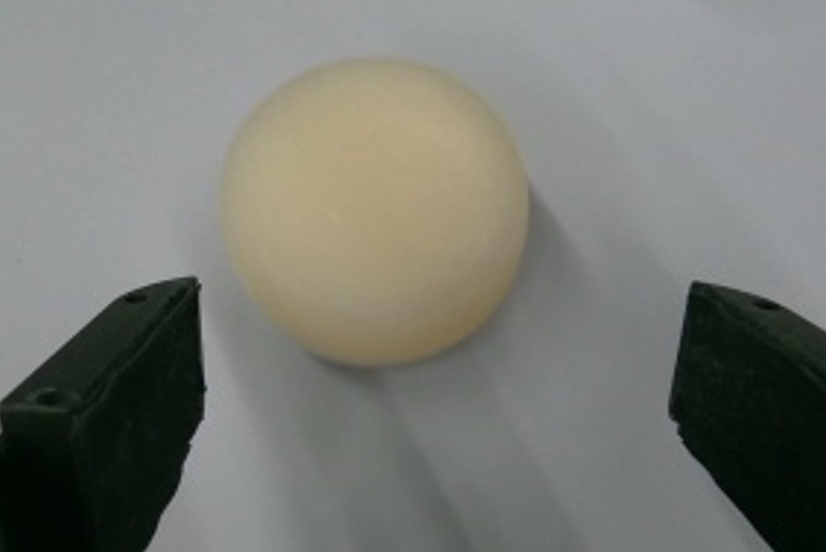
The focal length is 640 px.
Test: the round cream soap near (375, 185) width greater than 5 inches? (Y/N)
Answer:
N
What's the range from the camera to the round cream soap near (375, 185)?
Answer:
Approximately 4.8 inches
